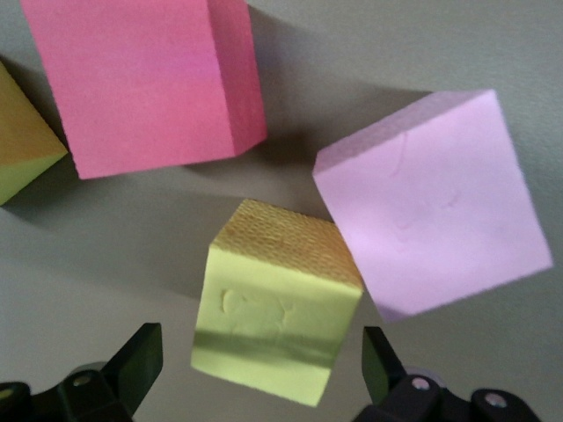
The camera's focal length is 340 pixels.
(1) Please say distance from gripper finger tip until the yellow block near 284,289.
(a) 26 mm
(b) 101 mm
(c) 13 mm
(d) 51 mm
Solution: d
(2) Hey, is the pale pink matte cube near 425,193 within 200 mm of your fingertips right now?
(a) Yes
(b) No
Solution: a
